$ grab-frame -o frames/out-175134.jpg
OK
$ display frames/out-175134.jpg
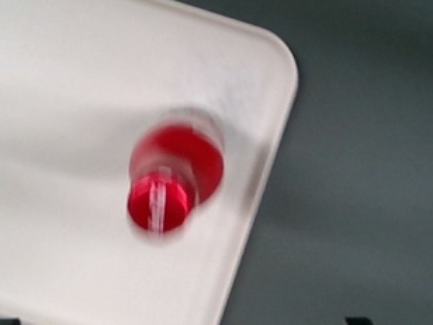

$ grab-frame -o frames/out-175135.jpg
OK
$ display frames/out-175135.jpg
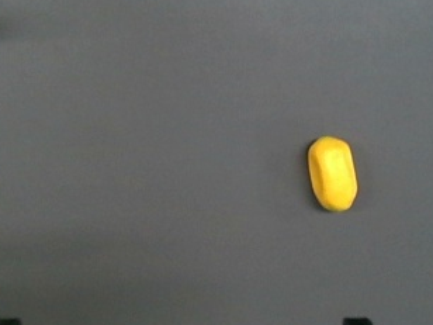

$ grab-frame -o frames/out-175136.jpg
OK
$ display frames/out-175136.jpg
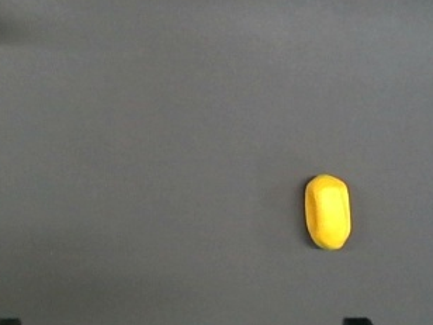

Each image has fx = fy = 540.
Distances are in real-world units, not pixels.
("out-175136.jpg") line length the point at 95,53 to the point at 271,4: 199 mm
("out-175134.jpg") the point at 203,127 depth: 402 mm
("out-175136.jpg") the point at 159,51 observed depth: 586 mm
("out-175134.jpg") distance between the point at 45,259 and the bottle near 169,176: 218 mm
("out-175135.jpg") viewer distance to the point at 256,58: 587 mm
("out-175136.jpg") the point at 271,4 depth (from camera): 583 mm
